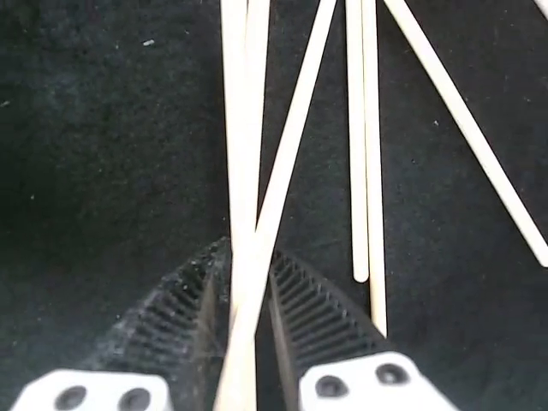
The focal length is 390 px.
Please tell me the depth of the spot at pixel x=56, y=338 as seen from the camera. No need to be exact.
14 centimetres
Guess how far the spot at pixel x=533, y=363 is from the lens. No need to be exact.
17 centimetres
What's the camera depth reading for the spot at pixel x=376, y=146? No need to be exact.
15 centimetres
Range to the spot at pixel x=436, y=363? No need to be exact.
16 centimetres
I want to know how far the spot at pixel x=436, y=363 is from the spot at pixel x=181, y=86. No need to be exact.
15 centimetres
